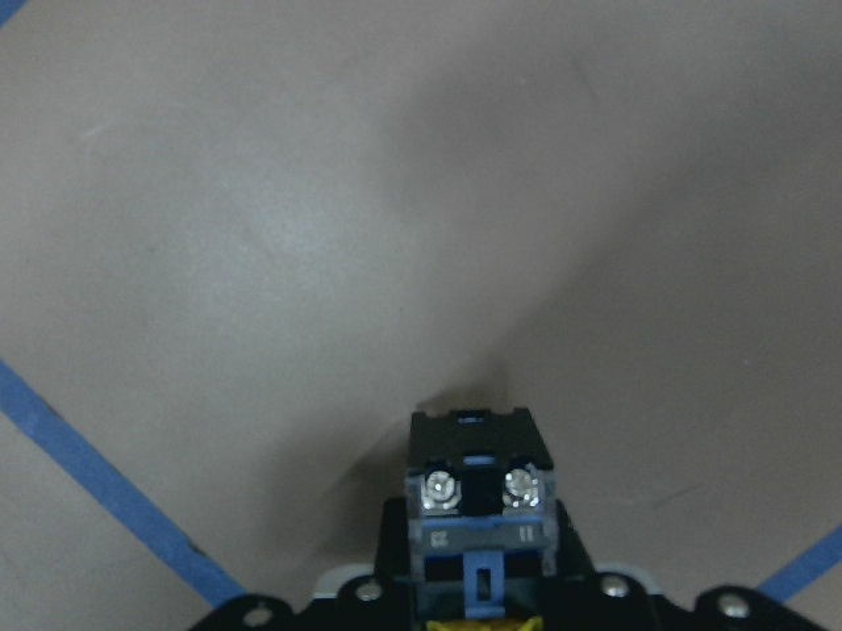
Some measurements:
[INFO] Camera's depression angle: 78°
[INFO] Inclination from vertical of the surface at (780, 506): 90°
